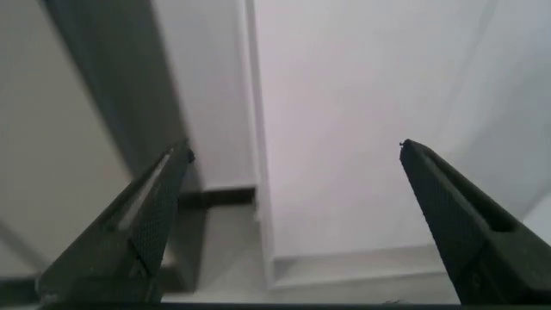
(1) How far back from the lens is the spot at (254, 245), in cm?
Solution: 76.2 cm
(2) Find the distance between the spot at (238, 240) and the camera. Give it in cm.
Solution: 77.6 cm
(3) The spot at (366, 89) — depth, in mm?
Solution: 360 mm
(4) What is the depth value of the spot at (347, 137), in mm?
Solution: 408 mm
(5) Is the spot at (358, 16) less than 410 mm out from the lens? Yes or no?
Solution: yes
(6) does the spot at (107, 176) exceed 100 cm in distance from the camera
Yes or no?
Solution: no
